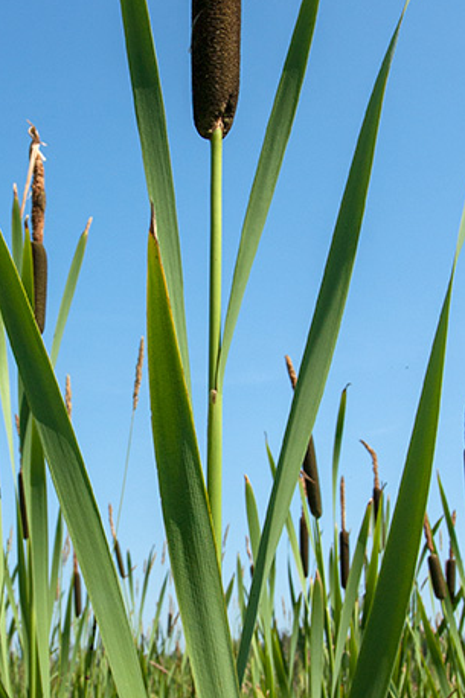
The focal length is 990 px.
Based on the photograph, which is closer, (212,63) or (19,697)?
(212,63)

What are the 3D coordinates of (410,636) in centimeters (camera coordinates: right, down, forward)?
(40, 65, 225)

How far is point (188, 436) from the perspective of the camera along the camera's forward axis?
24.3 inches

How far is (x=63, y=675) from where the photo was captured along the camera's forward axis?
151cm

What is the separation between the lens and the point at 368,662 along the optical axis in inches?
25.3

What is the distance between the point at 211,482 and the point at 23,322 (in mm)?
186

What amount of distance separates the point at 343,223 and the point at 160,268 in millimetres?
181

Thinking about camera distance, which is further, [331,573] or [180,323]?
[331,573]

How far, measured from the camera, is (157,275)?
2.00 feet

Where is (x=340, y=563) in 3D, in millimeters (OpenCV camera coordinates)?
(247, 496, 2304)

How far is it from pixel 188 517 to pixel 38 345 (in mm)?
148

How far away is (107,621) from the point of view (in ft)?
2.11

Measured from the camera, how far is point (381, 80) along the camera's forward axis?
2.39 ft

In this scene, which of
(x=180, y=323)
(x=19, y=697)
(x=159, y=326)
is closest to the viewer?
(x=159, y=326)

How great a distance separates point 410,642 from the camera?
230 cm

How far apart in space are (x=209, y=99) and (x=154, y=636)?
2307 mm

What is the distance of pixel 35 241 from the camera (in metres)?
1.20

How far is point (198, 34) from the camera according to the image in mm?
775

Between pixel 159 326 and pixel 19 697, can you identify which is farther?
pixel 19 697

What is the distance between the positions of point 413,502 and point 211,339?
19 centimetres

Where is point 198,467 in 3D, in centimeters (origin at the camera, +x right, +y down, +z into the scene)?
(-2, 7, 62)

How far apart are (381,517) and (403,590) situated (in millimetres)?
1255

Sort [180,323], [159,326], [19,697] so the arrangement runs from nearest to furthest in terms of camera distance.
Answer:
[159,326], [180,323], [19,697]
